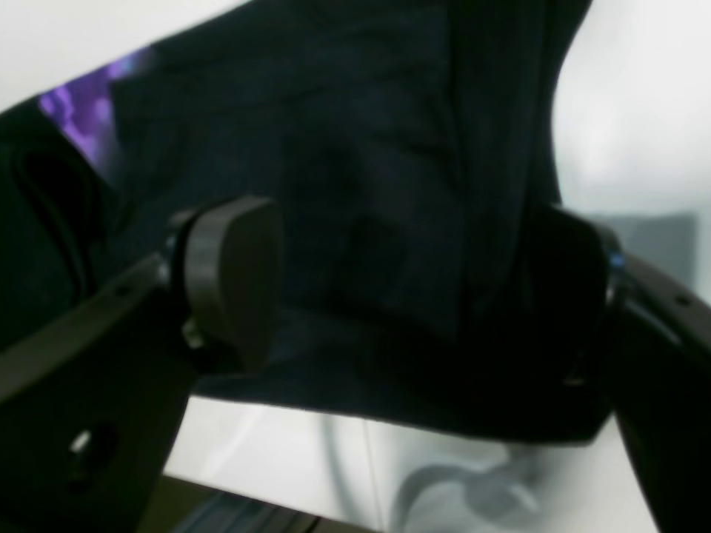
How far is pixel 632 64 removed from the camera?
4.64 inches

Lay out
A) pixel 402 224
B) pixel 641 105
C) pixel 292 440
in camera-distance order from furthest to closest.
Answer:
1. pixel 292 440
2. pixel 402 224
3. pixel 641 105

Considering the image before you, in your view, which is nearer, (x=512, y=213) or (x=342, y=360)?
(x=512, y=213)

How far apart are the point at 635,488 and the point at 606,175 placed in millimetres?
127

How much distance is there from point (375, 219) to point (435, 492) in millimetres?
140

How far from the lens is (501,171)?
14.3 cm

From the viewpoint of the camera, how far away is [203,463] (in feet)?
0.92

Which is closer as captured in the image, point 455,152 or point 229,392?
point 455,152

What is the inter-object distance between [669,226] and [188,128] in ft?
0.69

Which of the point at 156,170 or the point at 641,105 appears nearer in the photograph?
the point at 641,105

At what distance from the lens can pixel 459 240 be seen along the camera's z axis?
15.7 cm

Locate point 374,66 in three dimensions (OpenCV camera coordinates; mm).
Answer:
(8, -78, 158)

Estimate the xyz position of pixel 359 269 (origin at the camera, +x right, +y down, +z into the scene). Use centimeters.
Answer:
(0.2, 0.1, 18.1)

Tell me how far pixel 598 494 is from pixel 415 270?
0.12m

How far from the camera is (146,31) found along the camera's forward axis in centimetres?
20.3

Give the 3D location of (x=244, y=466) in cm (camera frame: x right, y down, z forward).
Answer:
(-6.8, 12.5, 26.3)

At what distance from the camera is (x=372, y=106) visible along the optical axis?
0.532ft

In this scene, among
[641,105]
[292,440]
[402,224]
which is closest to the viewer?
[641,105]

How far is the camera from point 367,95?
6.37 inches

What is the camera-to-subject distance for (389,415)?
198 millimetres

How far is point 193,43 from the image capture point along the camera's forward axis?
19.3 centimetres

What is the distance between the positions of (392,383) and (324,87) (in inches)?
5.31

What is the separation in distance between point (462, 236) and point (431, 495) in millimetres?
136
